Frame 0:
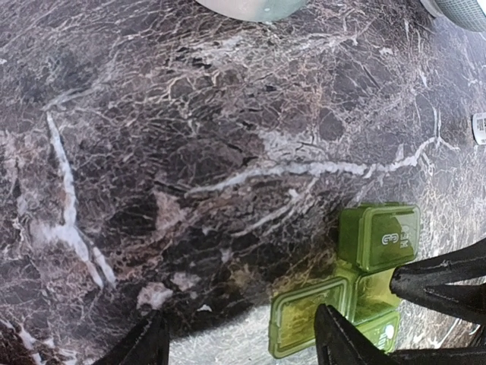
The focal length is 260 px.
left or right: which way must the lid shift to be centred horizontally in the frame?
left

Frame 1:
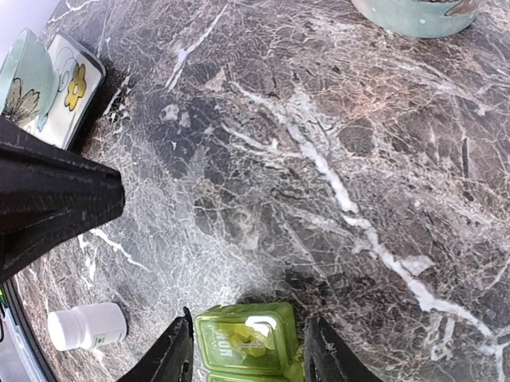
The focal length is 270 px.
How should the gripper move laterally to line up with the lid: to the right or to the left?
left

